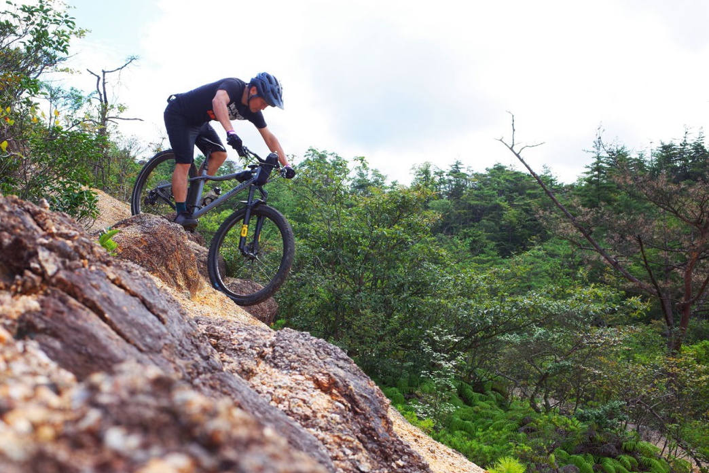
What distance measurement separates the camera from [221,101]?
4.43 metres

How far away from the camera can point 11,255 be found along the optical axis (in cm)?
131

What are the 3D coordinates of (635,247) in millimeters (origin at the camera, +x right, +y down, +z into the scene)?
(7977, 298, 14477)

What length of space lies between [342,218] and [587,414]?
5.78 meters

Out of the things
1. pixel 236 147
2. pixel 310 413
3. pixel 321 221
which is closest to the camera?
pixel 310 413

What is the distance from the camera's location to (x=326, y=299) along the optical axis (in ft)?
32.1

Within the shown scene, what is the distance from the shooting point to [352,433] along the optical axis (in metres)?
2.19

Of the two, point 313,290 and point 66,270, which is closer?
point 66,270

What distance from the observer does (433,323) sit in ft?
34.5

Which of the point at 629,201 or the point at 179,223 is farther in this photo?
the point at 629,201

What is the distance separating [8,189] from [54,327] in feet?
15.4

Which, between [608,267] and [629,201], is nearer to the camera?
[608,267]

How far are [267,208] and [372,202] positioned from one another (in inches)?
233

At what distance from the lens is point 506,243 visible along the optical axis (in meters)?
33.5

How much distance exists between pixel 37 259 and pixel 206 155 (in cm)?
407

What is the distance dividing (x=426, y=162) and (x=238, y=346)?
38.4m

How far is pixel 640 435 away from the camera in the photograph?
384 inches

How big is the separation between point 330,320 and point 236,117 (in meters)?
6.05

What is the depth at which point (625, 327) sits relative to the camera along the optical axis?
10.6m

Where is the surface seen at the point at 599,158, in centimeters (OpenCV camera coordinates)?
(1373, -436, 2864)

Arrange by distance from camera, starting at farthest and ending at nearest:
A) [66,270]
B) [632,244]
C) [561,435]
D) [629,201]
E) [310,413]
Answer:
1. [629,201]
2. [632,244]
3. [561,435]
4. [310,413]
5. [66,270]

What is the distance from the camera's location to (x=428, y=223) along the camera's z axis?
10.4 m

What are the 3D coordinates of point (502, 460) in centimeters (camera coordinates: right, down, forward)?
(169, 255, 583)
